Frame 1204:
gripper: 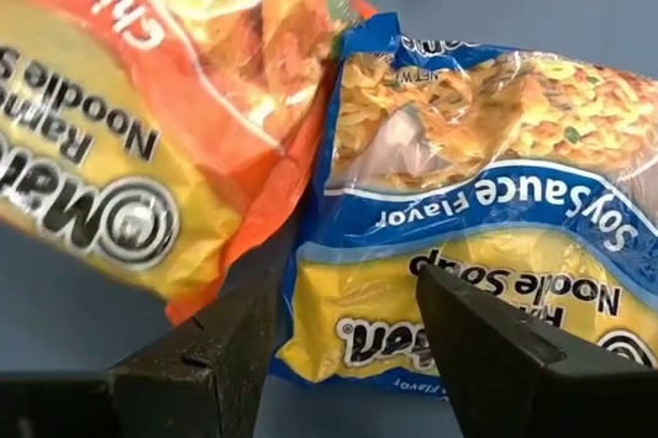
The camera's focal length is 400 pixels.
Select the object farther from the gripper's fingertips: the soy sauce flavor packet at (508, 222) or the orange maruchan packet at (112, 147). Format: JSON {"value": "orange maruchan packet"}
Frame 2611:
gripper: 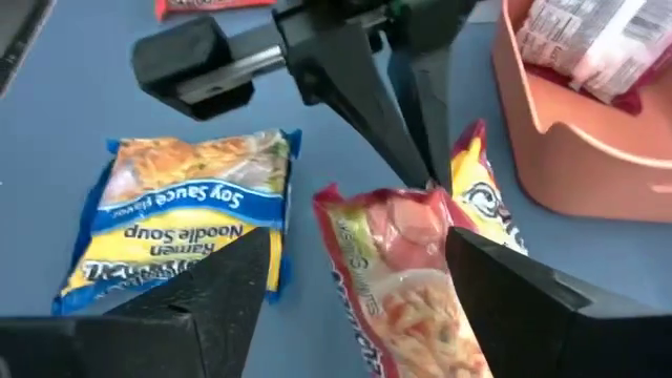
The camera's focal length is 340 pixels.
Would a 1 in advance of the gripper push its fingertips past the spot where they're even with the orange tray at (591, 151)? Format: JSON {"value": false}
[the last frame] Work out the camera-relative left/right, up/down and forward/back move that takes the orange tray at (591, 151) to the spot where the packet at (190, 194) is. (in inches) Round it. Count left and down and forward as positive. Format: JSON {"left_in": 8, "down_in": 1, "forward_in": 2}
